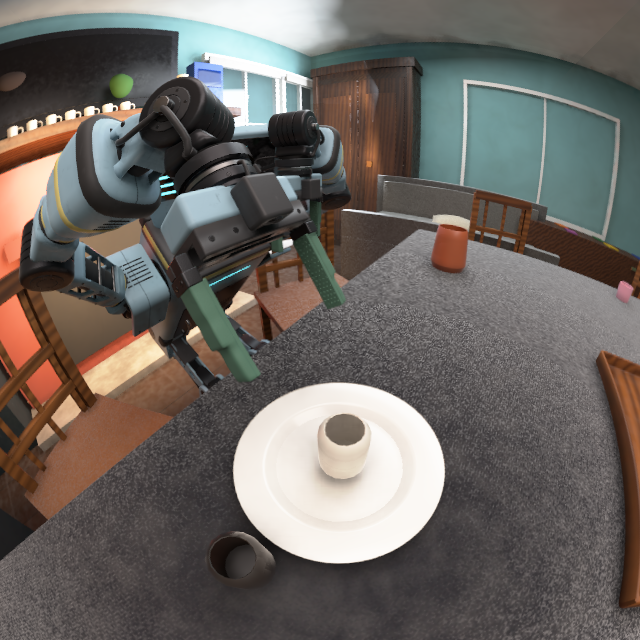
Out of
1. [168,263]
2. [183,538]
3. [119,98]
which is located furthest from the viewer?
[119,98]

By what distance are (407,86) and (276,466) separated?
10.800 feet

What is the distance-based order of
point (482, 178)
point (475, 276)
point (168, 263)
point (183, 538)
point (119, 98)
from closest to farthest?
1. point (183, 538)
2. point (168, 263)
3. point (475, 276)
4. point (119, 98)
5. point (482, 178)

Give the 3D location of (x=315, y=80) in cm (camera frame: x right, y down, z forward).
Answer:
(-5.5, -293.1, 247.8)

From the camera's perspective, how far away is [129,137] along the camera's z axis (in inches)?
5.95

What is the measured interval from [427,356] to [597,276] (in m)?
2.80

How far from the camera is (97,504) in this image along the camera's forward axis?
0.725 feet

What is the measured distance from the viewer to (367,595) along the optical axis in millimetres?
171

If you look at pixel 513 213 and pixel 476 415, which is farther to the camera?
pixel 513 213

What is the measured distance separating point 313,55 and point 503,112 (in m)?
2.58

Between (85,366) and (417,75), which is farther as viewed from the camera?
(417,75)

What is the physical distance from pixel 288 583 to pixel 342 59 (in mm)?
4314

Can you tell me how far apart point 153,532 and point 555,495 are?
51.0 centimetres

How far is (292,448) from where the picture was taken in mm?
328

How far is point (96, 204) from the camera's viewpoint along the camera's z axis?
164 millimetres

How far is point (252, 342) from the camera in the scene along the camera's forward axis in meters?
1.04

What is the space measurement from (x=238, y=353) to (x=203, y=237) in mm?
78

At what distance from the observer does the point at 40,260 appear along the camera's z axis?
0.22 meters

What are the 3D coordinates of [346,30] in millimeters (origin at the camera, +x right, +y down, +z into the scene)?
(290, -3173, 1809)

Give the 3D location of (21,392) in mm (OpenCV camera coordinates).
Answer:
(-2046, 497, 1034)

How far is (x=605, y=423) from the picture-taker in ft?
0.93

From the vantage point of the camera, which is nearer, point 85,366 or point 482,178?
point 85,366

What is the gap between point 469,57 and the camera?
5.629 feet
